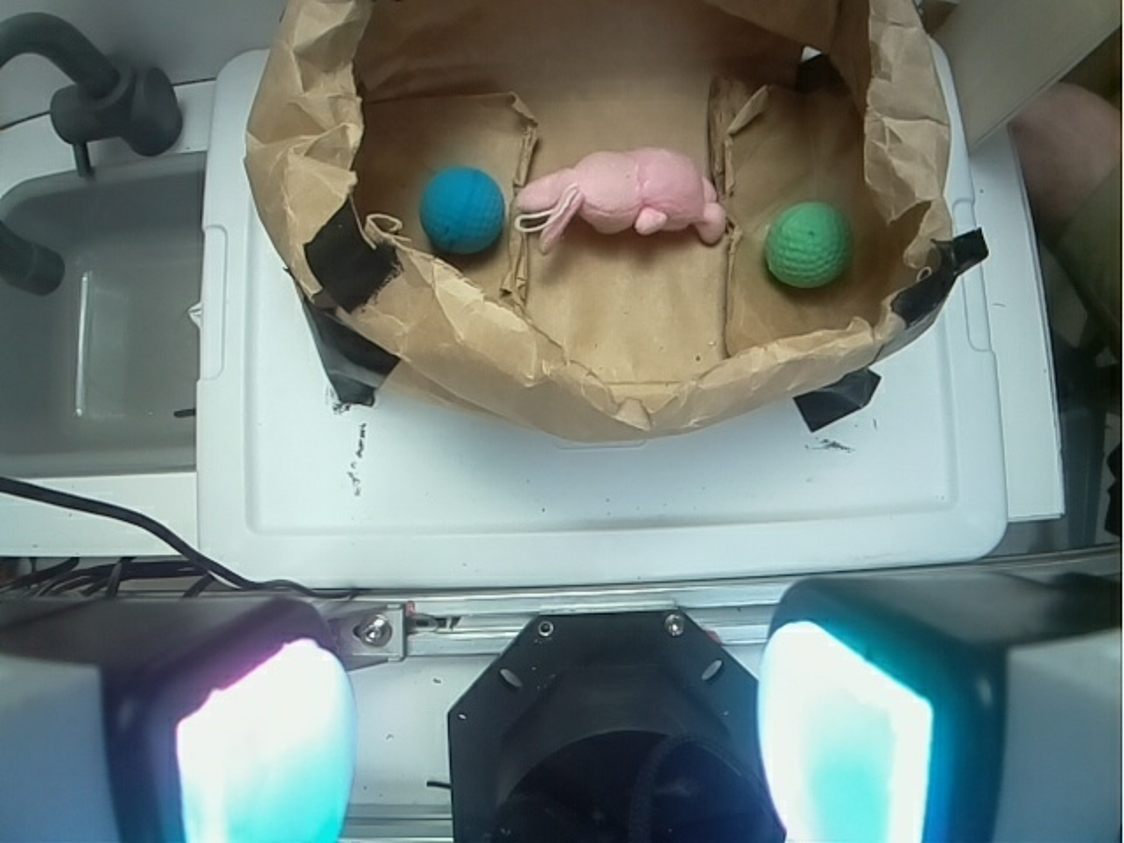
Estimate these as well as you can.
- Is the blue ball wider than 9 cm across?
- no
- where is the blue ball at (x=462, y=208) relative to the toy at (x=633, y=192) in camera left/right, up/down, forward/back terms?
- left 7.9 cm; down 0.5 cm; forward 0.5 cm
